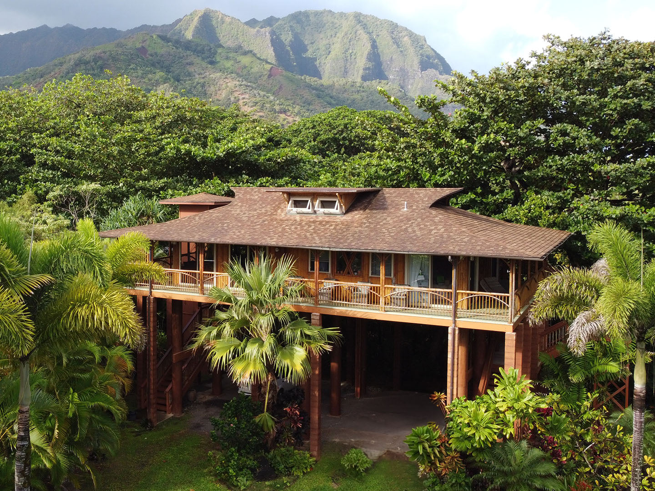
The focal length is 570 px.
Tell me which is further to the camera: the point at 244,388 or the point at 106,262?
the point at 244,388

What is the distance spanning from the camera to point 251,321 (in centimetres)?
1734

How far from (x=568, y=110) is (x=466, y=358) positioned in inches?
579

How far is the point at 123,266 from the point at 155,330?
5.52m

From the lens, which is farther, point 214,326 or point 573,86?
point 573,86

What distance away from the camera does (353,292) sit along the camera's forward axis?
65.7ft

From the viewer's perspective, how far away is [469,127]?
2756cm

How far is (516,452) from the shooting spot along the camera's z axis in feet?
50.8

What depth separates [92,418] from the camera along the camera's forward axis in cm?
1616

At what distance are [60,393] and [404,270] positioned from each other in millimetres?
11566

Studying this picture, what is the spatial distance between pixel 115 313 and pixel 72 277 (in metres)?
1.65

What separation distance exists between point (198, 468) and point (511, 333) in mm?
10903

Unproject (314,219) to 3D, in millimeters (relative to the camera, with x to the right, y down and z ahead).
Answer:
(-515, -1004, 21750)

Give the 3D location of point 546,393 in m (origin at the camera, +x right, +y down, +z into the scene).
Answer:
(7.94, 5.37, 20.55)

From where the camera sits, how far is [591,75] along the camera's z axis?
25.5 metres

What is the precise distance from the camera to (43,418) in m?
14.6

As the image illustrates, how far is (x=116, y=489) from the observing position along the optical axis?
56.2 feet

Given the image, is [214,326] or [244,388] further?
[244,388]

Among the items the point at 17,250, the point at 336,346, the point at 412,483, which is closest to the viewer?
the point at 17,250

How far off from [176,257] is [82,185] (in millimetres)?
14773

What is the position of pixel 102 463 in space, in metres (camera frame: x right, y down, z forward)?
(-7.41, 7.17, 18.62)

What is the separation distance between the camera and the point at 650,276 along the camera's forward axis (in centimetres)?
1347

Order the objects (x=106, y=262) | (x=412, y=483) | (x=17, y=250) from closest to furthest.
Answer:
(x=17, y=250), (x=106, y=262), (x=412, y=483)
